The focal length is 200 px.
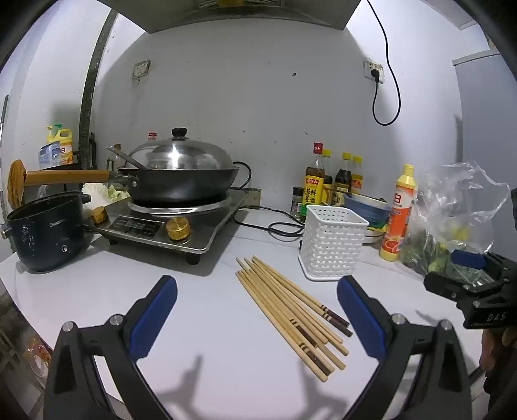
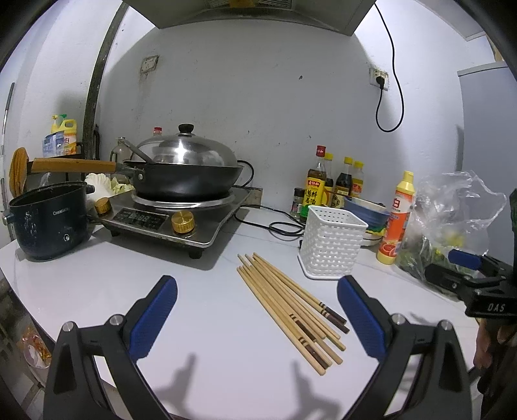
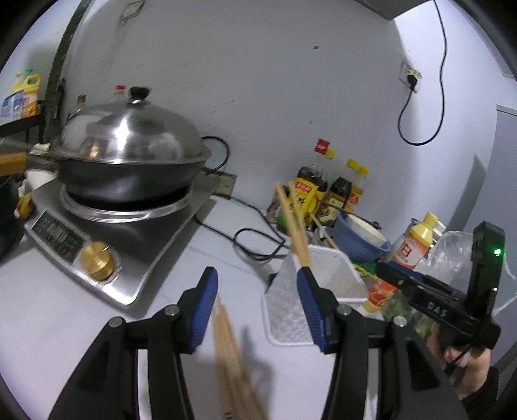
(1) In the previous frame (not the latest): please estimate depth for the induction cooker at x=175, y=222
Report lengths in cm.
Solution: 30.4 centimetres.
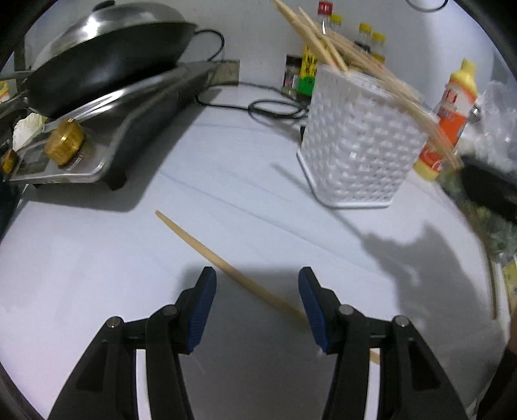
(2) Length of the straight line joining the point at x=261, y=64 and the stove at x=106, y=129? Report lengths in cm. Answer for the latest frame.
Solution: 45.9 centimetres.
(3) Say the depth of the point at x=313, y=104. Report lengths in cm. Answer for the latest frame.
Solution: 16.9 centimetres.
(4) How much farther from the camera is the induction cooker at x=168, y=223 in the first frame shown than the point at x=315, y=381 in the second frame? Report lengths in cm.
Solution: 15.2 centimetres.
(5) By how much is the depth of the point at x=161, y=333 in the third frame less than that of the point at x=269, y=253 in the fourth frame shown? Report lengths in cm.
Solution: 8.6 centimetres.
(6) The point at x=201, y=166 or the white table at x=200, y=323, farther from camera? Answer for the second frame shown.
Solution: The point at x=201, y=166.
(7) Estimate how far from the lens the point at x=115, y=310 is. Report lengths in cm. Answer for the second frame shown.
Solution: 20.4 centimetres.
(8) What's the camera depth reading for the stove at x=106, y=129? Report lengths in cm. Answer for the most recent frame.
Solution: 11.9 centimetres.
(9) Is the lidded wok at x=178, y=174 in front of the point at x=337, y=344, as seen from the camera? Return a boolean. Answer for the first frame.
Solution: False
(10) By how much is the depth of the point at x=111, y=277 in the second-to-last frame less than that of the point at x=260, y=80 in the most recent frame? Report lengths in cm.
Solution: 27.0 centimetres.
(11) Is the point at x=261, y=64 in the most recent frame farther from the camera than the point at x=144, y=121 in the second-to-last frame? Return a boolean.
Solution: True
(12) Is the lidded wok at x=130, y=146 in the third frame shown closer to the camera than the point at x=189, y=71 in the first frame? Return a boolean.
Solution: True
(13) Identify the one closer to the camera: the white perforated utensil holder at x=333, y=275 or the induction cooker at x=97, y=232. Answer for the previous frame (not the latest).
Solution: The induction cooker.
